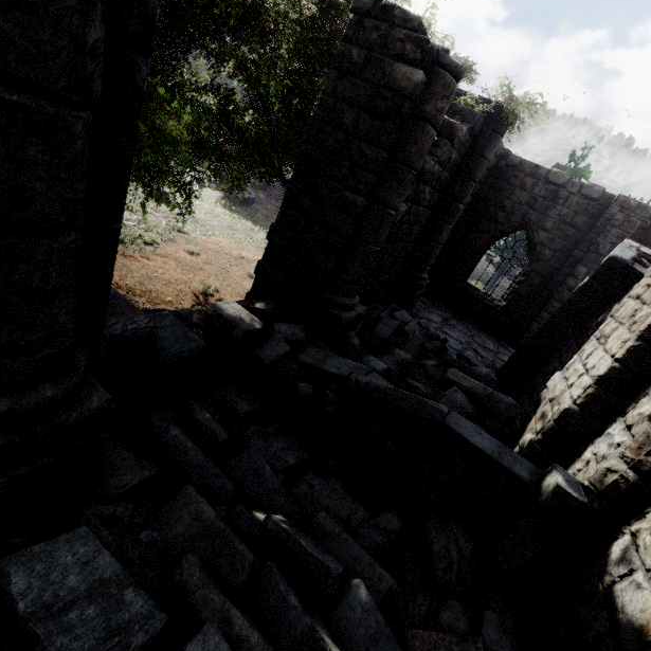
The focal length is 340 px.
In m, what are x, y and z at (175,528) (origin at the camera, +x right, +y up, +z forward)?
(-1.12, -1.51, 2.55)

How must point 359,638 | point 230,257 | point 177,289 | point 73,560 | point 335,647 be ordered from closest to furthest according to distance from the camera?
point 73,560
point 335,647
point 359,638
point 177,289
point 230,257

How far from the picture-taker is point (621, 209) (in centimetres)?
1096

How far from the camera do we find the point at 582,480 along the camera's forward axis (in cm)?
358

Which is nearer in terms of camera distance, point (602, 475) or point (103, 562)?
point (103, 562)

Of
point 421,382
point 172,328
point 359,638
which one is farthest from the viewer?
point 421,382

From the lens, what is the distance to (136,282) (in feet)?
25.4

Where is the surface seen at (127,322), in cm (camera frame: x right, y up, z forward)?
(-190, 3, 326)

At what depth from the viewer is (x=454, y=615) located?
3400 mm

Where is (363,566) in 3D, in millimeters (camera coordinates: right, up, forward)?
(358, -2270, 3205)

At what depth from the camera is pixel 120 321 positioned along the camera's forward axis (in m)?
3.23

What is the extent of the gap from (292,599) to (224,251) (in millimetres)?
11088

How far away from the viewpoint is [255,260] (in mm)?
12461

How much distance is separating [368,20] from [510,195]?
10470 millimetres

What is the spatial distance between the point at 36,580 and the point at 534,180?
15.3m

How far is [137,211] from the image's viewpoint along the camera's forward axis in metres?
11.4

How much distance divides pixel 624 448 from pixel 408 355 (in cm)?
353

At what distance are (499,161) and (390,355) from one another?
10.3 meters

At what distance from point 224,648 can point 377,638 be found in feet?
4.10

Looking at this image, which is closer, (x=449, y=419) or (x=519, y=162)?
(x=449, y=419)

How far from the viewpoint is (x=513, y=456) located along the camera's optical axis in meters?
3.77

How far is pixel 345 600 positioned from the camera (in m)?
2.53
